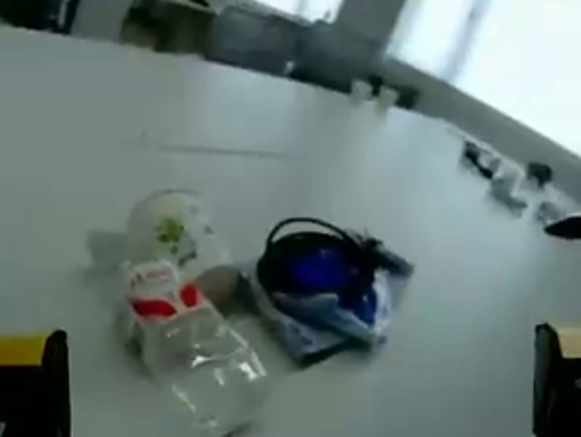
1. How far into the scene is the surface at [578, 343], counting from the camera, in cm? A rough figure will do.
9cm, roughly.
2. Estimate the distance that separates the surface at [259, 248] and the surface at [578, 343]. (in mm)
About 365mm, straight-line.
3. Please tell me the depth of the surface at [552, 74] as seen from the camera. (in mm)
Looks like 2108mm.
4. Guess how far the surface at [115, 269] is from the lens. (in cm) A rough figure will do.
Estimated at 32cm.
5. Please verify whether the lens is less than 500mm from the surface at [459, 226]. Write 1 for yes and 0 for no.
0
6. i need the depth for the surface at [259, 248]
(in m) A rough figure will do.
The depth is 0.44m.
